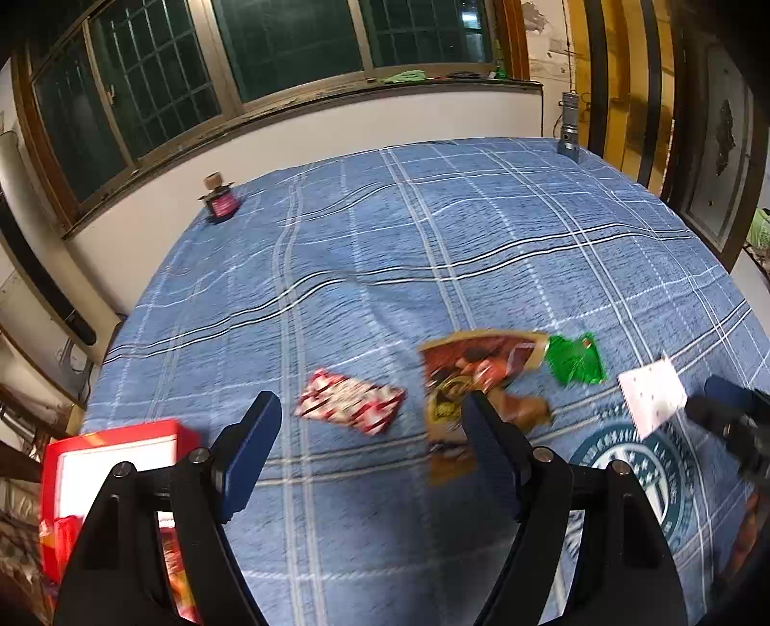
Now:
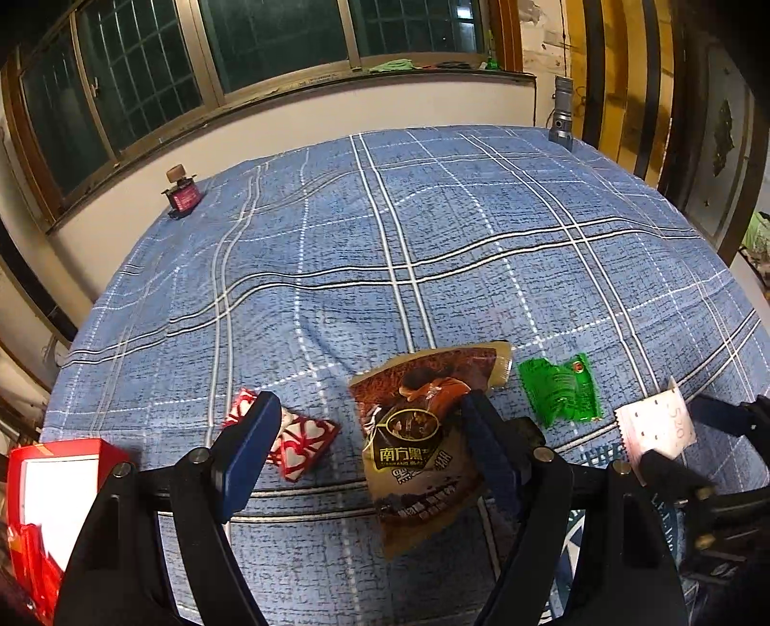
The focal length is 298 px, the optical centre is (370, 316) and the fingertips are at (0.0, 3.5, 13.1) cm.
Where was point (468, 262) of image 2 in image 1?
[496, 263]
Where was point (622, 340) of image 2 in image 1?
[622, 322]
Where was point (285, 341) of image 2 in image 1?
[355, 326]
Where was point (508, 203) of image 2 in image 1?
[526, 214]
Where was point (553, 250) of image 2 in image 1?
[563, 252]
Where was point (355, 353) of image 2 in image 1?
[415, 334]
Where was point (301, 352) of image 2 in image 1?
[370, 334]
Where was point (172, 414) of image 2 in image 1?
[243, 395]
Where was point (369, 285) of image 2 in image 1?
[419, 281]
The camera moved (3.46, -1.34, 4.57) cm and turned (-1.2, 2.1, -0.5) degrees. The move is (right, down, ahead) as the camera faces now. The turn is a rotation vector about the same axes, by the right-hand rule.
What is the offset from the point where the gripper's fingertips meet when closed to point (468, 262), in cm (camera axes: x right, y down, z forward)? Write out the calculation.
In image 1: (496, 263)
Lens distortion: too large to triangulate
Depth ≈ 21.3 cm
Right of the camera ≈ 7.3 cm
Down from the camera ≈ -4.0 cm
From the fingertips = (right, down, depth) - fingertips = (7.3, -4.0, 21.3) - (0.0, 3.5, 13.1) = (7.3, -7.5, 8.2) cm
Between the fingers? no
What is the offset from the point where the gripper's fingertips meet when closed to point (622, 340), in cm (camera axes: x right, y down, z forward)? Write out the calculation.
In image 1: (622, 322)
Lens distortion: too large to triangulate
Depth ≈ 15.5 cm
Right of the camera ≈ 18.0 cm
Down from the camera ≈ 1.7 cm
From the fingertips = (right, down, depth) - fingertips = (18.0, 1.7, 15.5) - (0.0, 3.5, 13.1) = (18.0, -1.8, 2.4) cm
Between the fingers? no
